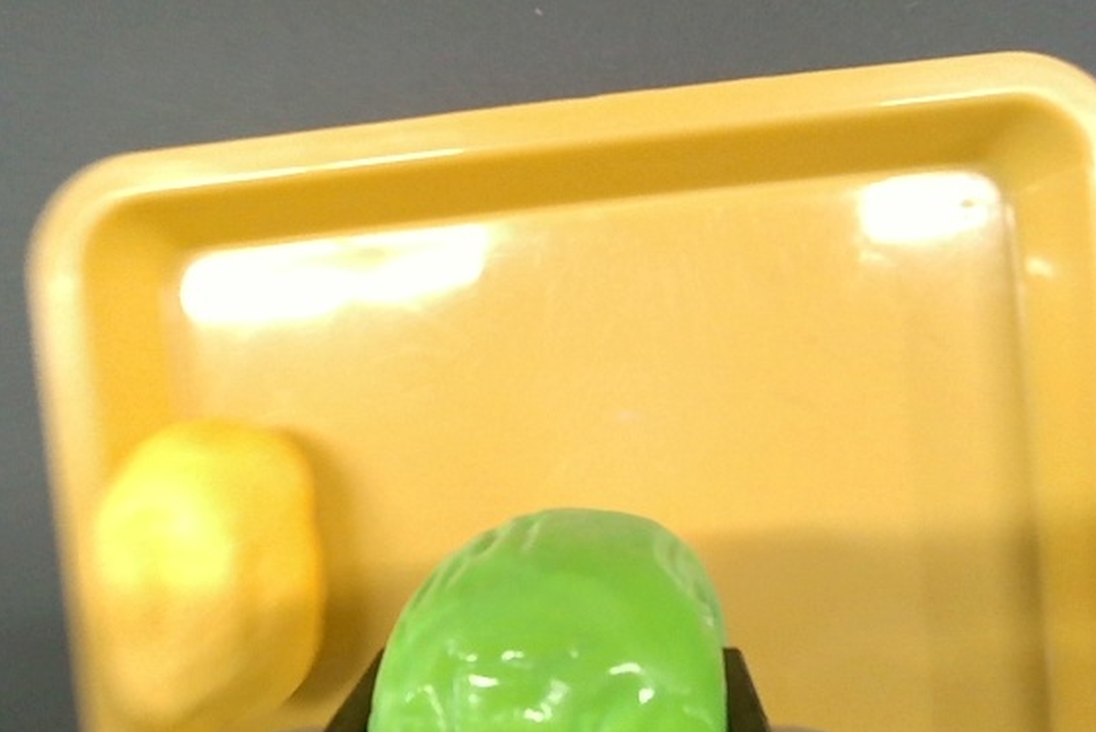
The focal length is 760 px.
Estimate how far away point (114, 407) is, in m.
0.227
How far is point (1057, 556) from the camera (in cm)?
24.3
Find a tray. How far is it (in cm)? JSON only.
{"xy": [744, 346], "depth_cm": 24.8}
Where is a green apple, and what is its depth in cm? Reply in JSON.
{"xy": [546, 709], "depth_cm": 11.9}
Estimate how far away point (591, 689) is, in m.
0.121
